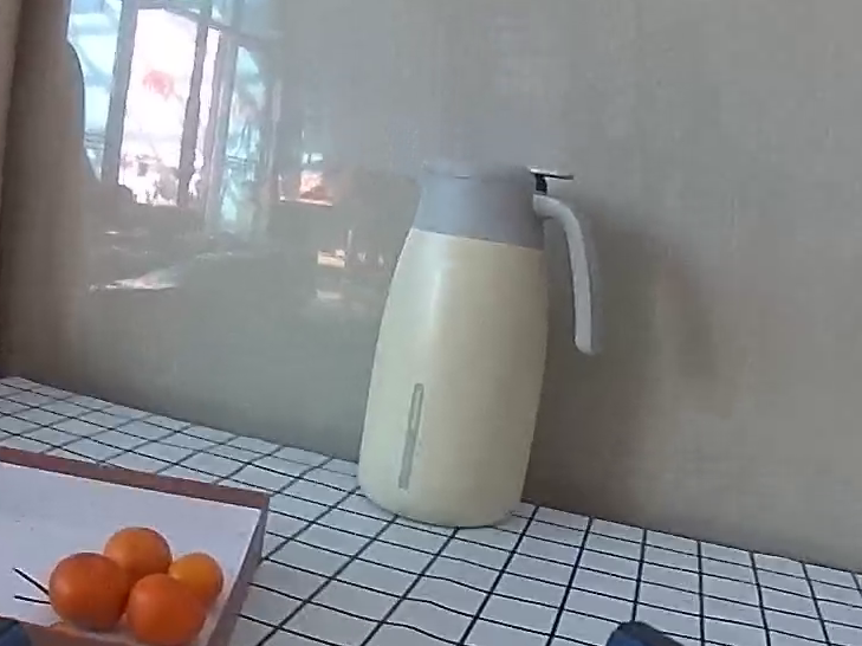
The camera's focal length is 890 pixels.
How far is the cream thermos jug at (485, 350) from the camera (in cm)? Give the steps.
Real size: about 26.7 cm
Opposite edges: (450, 524), (523, 168)
Size in pixels = sqrt((523 - 450)^2 + (524 - 168)^2) = 363 px
Distance = focal length * real size / size in pixels = 890 * 26.7 / 363 = 65.5 cm
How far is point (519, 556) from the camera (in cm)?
61.8
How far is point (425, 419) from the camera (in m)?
0.643
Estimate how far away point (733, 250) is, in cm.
66.9
